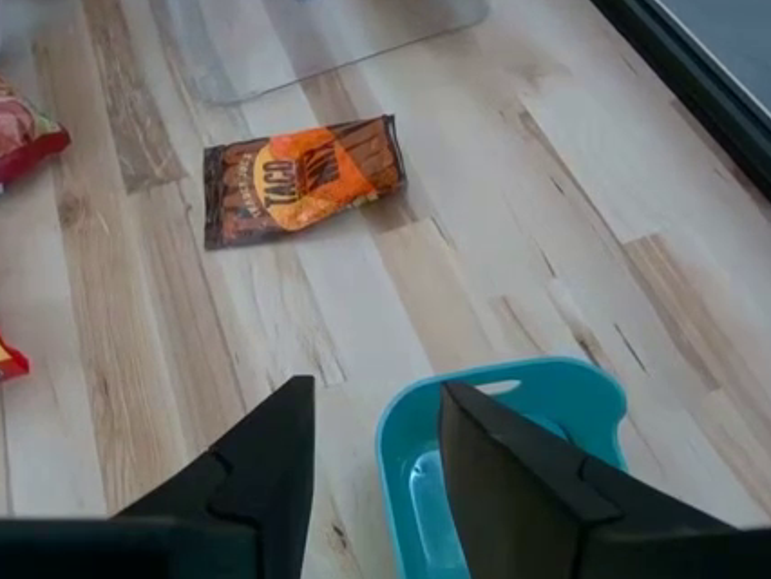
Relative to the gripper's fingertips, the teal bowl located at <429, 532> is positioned thirty-seven millimetres right, one hundred thirty-seven millimetres down and one hundred eighteen millimetres forward.
